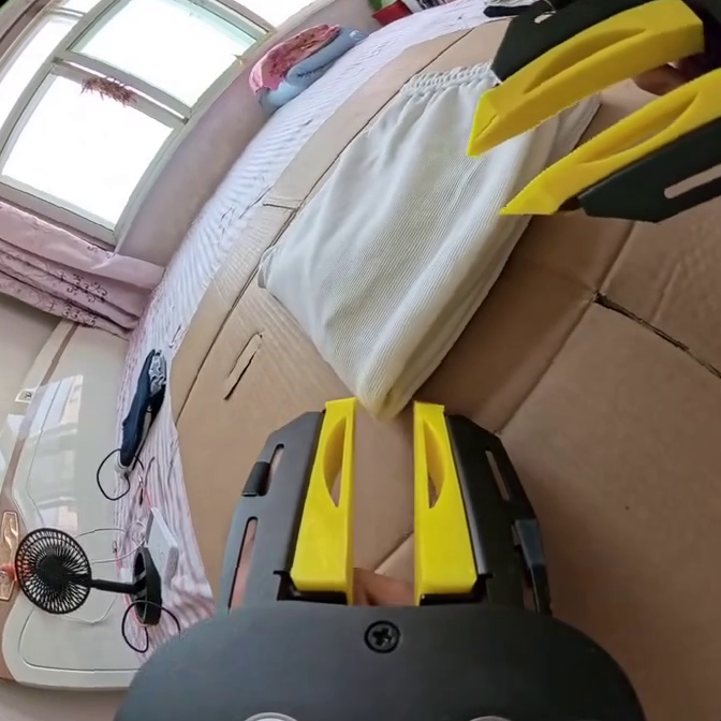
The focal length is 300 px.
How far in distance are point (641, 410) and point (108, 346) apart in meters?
2.765

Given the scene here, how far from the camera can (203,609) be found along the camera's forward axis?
0.383 metres

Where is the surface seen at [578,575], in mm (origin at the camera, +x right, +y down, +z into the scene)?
(138, 130, 126)

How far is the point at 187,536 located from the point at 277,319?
0.461m

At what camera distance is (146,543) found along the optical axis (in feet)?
1.932

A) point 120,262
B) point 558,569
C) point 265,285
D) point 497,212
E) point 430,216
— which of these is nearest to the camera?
point 558,569

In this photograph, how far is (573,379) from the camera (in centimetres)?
17.8

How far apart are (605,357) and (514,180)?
14.8 centimetres

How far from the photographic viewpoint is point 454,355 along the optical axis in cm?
24.3

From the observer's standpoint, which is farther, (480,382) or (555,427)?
(480,382)

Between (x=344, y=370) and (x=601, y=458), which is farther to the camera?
(x=344, y=370)

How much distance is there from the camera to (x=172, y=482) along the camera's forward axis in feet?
1.980

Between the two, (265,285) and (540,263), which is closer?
(540,263)

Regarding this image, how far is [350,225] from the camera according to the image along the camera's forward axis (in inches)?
11.94

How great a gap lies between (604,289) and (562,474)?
0.141m

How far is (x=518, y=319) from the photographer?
0.218m

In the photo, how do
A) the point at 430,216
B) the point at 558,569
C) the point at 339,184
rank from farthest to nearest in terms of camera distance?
the point at 339,184 > the point at 430,216 > the point at 558,569

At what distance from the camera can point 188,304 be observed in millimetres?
1058

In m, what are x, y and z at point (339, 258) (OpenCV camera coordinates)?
(-0.021, -0.102, 0.293)

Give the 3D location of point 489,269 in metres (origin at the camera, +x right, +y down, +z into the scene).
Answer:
(0.096, -0.070, 0.212)

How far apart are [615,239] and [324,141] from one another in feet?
2.397

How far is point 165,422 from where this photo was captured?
755 mm

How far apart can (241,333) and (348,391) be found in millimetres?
316
